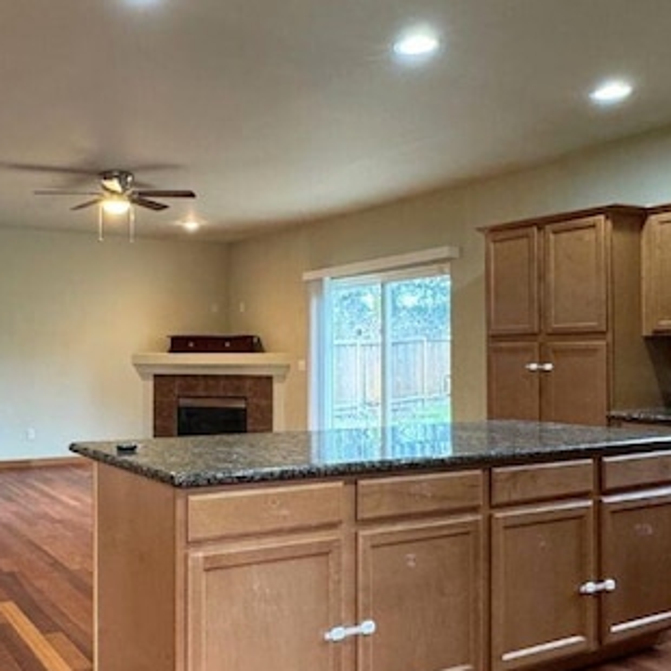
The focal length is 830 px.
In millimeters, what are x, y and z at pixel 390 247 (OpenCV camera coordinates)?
(499, -799, 7623)

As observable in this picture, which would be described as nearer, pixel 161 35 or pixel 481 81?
pixel 161 35

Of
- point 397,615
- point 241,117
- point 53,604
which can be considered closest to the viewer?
point 397,615

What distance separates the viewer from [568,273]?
5202 mm

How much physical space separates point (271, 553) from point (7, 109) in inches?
133

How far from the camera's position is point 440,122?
505 cm

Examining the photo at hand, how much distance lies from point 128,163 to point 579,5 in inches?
140

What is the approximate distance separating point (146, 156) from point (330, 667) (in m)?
4.16

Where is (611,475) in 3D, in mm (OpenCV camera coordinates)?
(1065, 541, 3237)

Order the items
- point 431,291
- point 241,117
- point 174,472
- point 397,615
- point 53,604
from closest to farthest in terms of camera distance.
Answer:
point 174,472 → point 397,615 → point 53,604 → point 241,117 → point 431,291

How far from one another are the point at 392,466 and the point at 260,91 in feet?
8.42

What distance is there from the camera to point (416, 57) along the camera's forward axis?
13.0 ft

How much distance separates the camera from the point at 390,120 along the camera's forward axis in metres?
4.99

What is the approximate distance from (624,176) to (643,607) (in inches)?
123

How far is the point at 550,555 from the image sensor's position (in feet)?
10.0

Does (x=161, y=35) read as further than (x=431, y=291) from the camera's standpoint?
No

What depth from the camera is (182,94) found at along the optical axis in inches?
176

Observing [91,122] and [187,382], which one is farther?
[187,382]

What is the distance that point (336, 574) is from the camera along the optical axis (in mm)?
2554

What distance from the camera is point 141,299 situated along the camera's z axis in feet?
31.8

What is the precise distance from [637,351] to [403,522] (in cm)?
289

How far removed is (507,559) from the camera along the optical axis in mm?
2938

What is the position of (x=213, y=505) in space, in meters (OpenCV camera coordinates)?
(-0.35, 0.48, 2.32)
